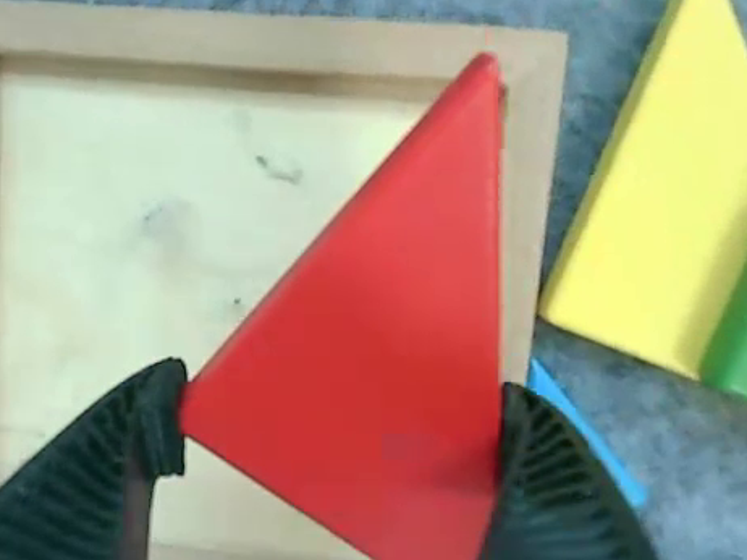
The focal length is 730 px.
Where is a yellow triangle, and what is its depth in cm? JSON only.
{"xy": [663, 229], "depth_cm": 12.8}
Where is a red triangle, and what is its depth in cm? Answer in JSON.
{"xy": [351, 394], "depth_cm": 10.8}
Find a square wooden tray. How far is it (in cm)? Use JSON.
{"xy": [143, 162], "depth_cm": 14.7}
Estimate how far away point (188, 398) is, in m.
0.110
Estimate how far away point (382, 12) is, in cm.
13.9
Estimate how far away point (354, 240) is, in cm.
10.4
